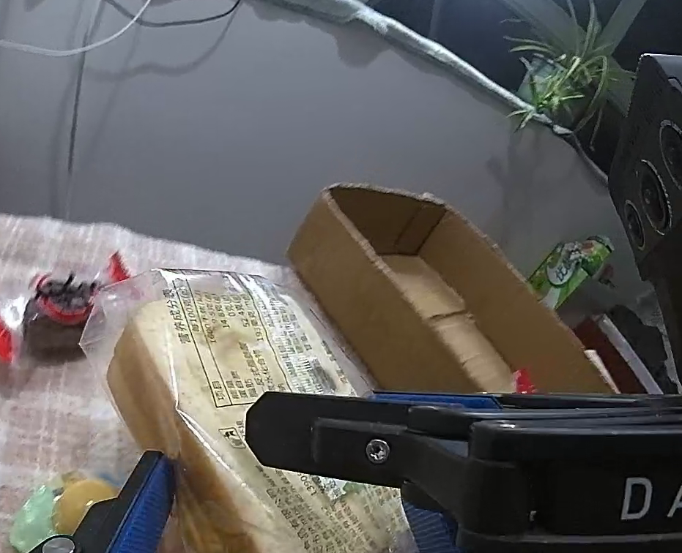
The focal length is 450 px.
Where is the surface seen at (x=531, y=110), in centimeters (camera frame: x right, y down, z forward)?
(29.8, -26.4, 62.7)

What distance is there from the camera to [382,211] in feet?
1.169

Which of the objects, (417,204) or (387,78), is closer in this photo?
(417,204)

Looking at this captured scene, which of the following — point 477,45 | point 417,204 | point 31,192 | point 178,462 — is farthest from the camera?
point 477,45

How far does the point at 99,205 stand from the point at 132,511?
664mm

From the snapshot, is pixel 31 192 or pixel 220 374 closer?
pixel 220 374

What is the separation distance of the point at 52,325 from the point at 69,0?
521 millimetres

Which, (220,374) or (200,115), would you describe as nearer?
(220,374)

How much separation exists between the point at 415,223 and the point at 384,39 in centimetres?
35.0

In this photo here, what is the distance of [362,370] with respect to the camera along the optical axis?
0.268m

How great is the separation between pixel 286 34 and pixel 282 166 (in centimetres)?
20.8

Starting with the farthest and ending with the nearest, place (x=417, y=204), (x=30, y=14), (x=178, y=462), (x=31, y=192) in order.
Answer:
(x=31, y=192), (x=30, y=14), (x=417, y=204), (x=178, y=462)

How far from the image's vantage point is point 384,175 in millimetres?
729

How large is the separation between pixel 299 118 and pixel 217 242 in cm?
24.8

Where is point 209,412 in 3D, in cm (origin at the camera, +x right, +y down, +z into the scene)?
(-3.2, 3.3, 10.4)

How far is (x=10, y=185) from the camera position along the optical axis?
1.821ft

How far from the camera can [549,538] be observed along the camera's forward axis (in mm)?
49

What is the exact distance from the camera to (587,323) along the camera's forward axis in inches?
32.23

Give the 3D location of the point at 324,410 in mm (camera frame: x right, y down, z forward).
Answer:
(-3, 28, 90)

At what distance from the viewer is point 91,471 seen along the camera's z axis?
0.144 m

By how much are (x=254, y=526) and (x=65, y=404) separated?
0.117 metres

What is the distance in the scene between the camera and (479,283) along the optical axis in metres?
0.385

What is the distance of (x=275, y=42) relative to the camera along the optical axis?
1.814 ft
